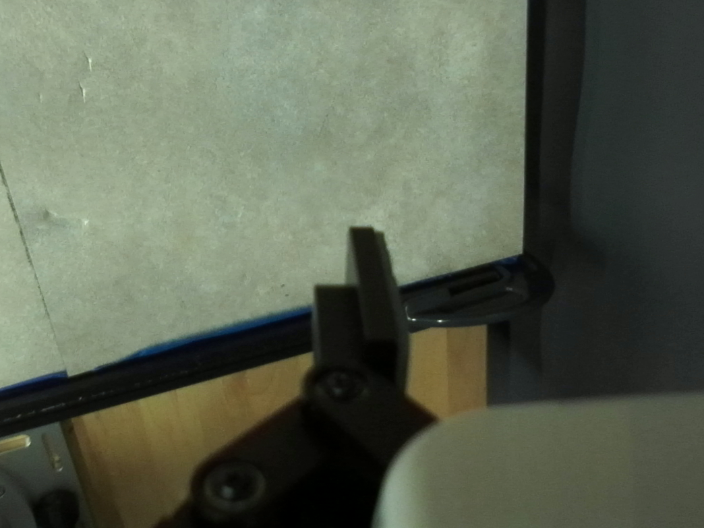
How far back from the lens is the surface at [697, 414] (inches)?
3.3

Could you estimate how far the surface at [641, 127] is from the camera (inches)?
18.2

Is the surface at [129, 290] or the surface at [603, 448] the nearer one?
surface at [603, 448]

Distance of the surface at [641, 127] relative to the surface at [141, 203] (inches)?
12.1

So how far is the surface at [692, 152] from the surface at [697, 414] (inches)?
15.3

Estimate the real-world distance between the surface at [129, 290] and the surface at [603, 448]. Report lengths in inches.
14.4

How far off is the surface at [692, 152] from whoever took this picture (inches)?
17.0

